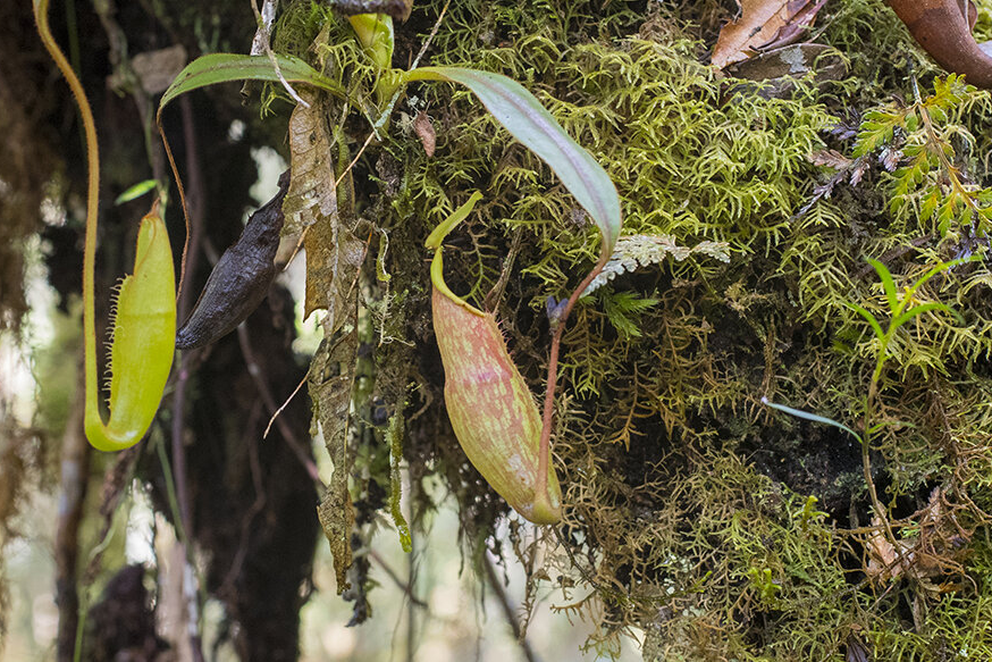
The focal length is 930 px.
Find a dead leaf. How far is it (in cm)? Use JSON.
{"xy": [337, 304], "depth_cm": 35.0}
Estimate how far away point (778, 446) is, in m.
0.372
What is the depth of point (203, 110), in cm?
59.7
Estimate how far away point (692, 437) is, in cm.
38.0
